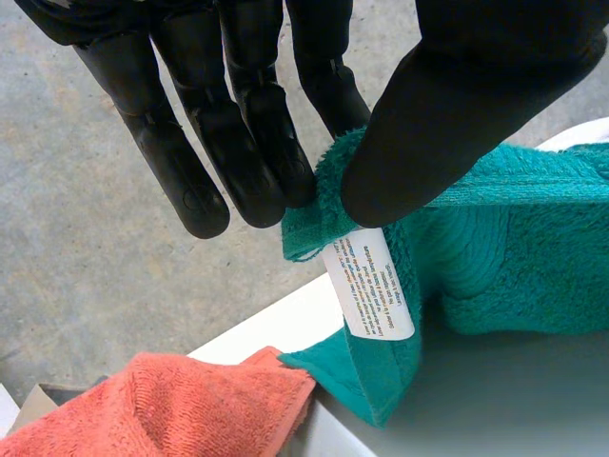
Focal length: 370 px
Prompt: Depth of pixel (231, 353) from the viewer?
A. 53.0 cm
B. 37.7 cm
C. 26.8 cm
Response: A

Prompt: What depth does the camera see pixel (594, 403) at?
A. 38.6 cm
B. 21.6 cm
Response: B

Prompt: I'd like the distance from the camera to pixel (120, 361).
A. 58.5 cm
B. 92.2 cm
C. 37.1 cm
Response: A

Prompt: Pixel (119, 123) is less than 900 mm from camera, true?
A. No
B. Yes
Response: B

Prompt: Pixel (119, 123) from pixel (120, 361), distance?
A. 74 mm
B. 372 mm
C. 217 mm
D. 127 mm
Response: B

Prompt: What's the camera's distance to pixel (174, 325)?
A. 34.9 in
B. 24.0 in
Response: B

